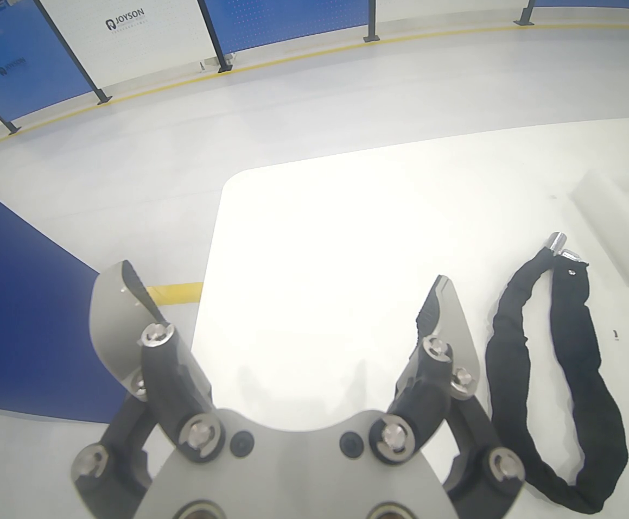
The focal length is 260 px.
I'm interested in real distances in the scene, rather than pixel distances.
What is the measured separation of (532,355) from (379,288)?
169 millimetres

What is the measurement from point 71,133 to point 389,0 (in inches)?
129.21

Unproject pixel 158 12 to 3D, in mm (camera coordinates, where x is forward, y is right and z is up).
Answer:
(2136, -1396, 2235)

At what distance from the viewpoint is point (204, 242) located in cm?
132.0

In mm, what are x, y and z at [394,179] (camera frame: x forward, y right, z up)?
(441, 133, 132)

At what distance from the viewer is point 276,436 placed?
6.0 cm

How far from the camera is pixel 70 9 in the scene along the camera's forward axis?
1.957 meters

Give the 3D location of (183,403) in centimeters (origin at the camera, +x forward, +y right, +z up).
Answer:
(6.7, -3.6, -3.9)

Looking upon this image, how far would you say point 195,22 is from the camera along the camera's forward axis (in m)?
2.256

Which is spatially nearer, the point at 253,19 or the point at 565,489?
the point at 565,489

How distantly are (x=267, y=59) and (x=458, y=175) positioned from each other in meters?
2.980

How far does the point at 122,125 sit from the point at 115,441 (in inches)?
120.44

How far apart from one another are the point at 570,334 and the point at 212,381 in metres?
0.387

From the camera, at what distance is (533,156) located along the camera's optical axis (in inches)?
17.11

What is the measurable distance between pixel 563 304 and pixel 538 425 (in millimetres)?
133

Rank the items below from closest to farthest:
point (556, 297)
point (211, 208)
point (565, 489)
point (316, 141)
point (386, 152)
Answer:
point (565, 489), point (556, 297), point (386, 152), point (211, 208), point (316, 141)

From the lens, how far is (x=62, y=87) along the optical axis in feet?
8.192

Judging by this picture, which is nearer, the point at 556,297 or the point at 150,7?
the point at 556,297

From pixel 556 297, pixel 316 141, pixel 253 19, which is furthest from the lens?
pixel 253 19

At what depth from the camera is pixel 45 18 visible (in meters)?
1.963

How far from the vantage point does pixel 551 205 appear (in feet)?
1.231

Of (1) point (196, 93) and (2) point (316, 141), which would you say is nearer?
(2) point (316, 141)

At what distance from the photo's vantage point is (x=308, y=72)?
2284mm
